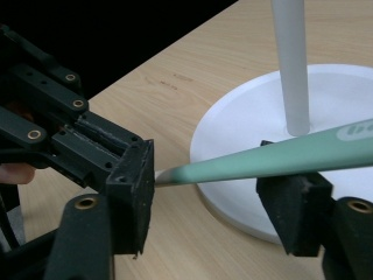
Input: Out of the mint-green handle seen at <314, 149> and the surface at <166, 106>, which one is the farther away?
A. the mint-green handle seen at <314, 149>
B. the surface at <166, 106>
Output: B.
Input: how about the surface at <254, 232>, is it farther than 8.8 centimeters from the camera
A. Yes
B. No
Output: A.
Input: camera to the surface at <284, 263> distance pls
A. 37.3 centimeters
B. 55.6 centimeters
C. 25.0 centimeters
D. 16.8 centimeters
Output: D.
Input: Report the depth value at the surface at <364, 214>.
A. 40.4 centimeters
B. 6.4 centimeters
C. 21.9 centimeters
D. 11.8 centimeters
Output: B.
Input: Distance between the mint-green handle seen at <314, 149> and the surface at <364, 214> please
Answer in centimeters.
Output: 2.4 centimeters
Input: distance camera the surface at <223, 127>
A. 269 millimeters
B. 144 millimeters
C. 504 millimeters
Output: A.
